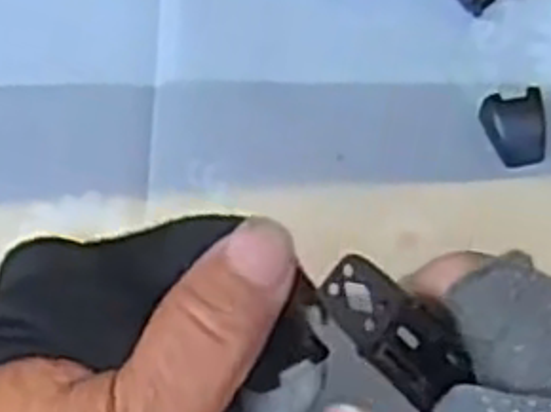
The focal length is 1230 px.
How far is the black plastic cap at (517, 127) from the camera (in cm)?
38.7
